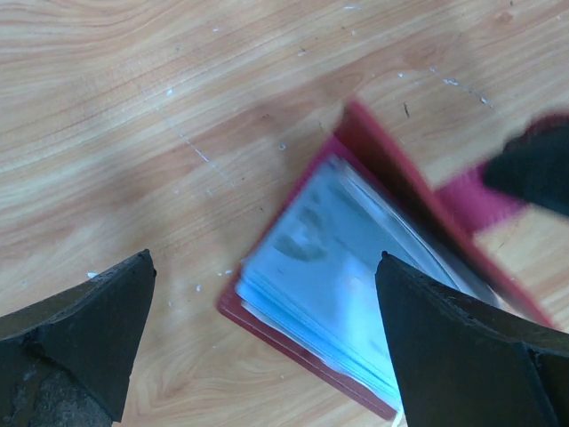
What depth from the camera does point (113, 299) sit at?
10.6 cm

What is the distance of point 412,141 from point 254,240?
0.092 m

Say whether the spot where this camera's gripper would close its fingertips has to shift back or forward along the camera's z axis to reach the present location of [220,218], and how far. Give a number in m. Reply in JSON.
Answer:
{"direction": "forward", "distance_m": 0.027}

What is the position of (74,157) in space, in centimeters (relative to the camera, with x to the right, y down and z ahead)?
(-9.3, -2.4, 16.5)

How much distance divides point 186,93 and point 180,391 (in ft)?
0.450

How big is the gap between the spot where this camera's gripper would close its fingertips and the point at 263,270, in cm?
3.1

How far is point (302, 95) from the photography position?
0.182 meters

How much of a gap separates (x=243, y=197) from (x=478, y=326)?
0.383ft

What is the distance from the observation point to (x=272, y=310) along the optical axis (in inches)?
7.11

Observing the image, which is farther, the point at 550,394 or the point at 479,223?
the point at 479,223

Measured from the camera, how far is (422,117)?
19.2cm

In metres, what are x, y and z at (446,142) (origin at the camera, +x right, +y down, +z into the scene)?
(0.081, -0.035, 0.195)

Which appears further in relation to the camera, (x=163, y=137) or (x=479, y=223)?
(x=163, y=137)

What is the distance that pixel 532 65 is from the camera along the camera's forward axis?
0.663 ft

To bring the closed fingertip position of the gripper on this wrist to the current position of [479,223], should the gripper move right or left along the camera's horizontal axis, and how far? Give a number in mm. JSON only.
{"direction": "right", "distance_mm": 70}

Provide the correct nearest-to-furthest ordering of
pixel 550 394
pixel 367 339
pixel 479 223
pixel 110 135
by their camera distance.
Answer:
pixel 550 394, pixel 479 223, pixel 110 135, pixel 367 339

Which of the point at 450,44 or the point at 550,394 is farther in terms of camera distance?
the point at 450,44

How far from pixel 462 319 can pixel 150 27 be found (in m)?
0.168

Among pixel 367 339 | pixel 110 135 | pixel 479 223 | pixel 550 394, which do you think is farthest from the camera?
pixel 367 339

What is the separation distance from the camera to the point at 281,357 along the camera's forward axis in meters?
0.183

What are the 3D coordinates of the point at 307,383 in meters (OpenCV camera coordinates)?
(0.011, 0.083, 0.186)

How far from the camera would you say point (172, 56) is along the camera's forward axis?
0.171 metres

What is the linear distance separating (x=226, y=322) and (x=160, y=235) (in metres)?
0.051

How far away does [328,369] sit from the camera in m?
0.187

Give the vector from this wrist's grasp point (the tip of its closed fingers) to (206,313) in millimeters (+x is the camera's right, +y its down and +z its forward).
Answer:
(-29, 27, 27)

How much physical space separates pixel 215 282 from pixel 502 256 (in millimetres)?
147

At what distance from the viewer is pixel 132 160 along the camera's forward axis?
169mm
